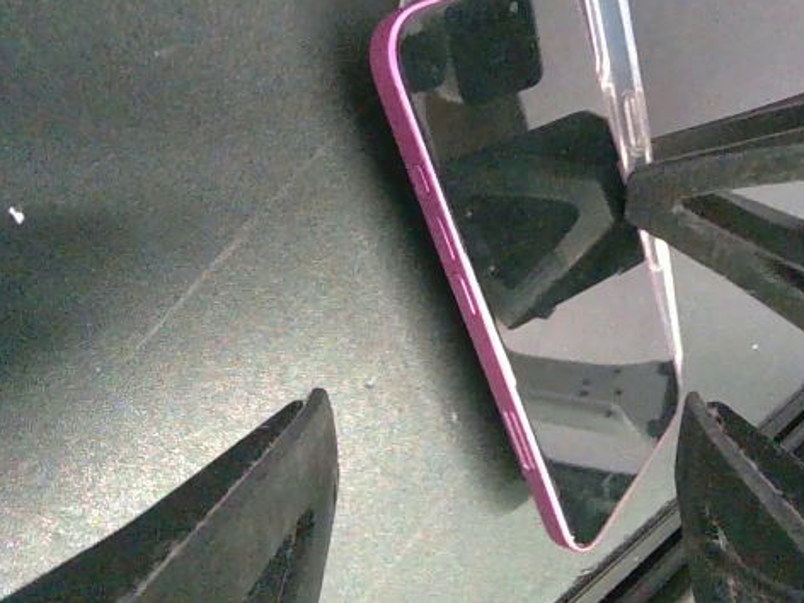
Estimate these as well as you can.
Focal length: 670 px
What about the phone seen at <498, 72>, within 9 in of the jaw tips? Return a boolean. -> True
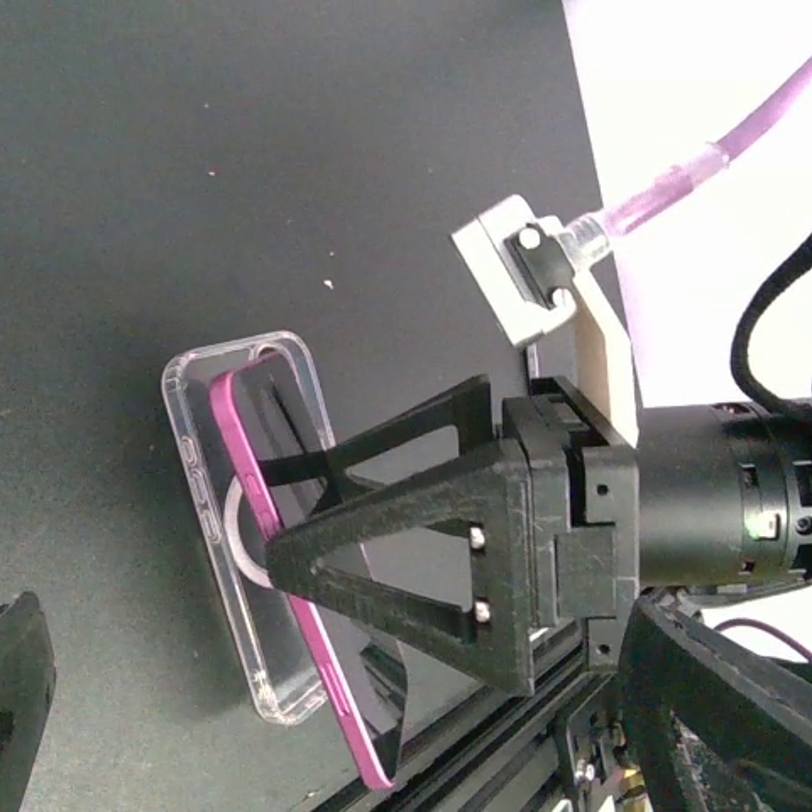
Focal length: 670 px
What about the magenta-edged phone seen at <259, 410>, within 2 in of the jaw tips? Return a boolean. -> False
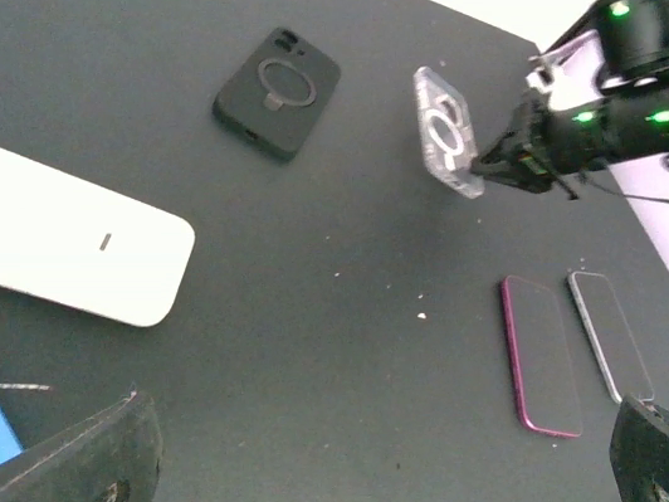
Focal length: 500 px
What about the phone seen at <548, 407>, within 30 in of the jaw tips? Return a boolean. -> True
